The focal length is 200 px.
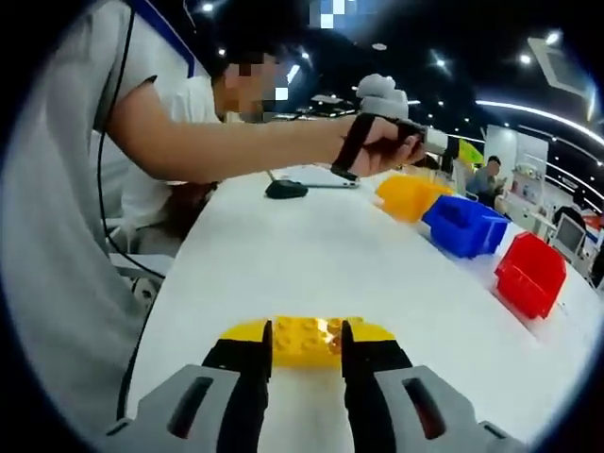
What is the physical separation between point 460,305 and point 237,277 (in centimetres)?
24.5

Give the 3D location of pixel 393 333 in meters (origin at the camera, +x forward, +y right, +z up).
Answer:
(0.137, 0.072, -0.088)

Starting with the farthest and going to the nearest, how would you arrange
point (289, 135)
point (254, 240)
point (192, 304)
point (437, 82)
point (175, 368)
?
point (437, 82) → point (254, 240) → point (289, 135) → point (192, 304) → point (175, 368)

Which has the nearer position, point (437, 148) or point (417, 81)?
point (437, 148)

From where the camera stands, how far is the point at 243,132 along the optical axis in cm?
21.5

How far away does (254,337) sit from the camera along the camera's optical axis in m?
0.081

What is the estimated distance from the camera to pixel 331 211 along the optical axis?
0.386 meters

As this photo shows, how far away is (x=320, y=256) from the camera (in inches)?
9.50

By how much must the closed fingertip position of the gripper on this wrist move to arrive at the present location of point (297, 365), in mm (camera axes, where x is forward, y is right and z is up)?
(-17, -17, -37)

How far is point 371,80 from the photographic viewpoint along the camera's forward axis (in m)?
0.197

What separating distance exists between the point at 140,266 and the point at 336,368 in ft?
1.169

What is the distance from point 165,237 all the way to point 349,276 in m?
0.560

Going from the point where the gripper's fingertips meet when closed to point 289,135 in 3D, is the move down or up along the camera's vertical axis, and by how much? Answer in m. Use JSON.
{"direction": "up", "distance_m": 0.162}

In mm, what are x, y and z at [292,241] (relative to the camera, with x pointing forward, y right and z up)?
(270, -20, -18)

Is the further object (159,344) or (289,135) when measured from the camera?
(289,135)

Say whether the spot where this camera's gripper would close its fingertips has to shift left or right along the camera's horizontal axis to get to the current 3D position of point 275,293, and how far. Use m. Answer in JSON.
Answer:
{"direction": "left", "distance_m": 0.040}

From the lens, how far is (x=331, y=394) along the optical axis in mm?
91

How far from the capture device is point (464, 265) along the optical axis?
0.233m

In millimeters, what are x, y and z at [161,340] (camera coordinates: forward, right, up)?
(104, -111, -87)

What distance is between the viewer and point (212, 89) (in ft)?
1.322

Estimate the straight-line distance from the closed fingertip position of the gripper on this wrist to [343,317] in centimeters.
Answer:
4.0

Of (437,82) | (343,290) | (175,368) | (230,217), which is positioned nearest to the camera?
(175,368)

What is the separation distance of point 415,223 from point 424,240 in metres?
0.079

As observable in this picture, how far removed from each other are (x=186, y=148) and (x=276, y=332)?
0.238m

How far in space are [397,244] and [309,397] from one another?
0.249 m

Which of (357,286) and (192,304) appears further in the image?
(357,286)

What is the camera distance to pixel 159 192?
0.503 metres
